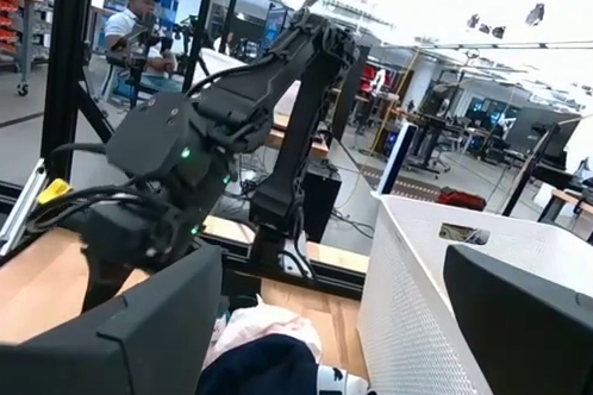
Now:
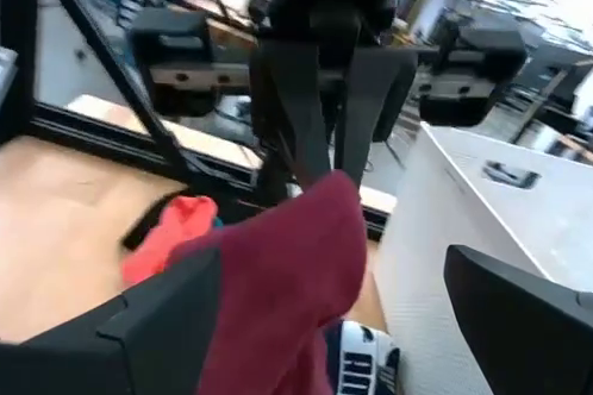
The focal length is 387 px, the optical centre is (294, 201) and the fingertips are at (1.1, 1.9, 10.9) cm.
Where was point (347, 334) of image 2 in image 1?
[321, 375]
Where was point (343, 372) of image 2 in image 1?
out of view
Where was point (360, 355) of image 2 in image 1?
[332, 392]
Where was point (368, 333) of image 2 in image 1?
[338, 373]
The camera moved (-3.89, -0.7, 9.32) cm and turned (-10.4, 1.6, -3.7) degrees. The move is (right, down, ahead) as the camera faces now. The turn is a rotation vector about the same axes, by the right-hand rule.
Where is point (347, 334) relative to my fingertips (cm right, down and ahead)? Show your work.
Same point in image 1: (321, 375)
Lens distortion: small
With the camera's turn undone = (321, 375) rotated by (10.4, -1.6, 3.7) degrees = (300, 297)
Parallax in x = 300 - 347 = -47 px
Pixels from centre = 300 - 294 = 6 px
Depth = (focal length · move right - pixels from centre · move ahead) / parallax = (387 · (-3.89) - 6 · 9.32) / (-47) = (-1505.43 - 55.92) / (-47) = -1561.35 / (-47) = 33.2 cm
Right of the camera = (x - centre x) · depth / focal length = (347 - 294) · 33.2 / 387 = 4.5 cm
Down from the camera = (y - centre y) · depth / focal length = (334 - 201) · 33.2 / 387 = 11.4 cm
Offset = (right, down, depth) - fingertips = (4.5, 11.4, 33.2) - (1.1, 1.9, 10.9) = (3.4, 9.5, 22.3) cm
Between the fingers? no
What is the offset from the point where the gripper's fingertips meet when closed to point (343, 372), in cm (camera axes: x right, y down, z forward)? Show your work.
Same point in image 1: out of view, so can't triangulate
Estimated depth ≈ 31.1 cm
Right of the camera ≈ 3.9 cm
Down from the camera ≈ 13.9 cm
Offset = (right, down, depth) - fingertips = (3.9, 13.9, 31.1) - (1.1, 1.9, 10.9) = (2.8, 12.0, 20.2) cm
Between the fingers? no
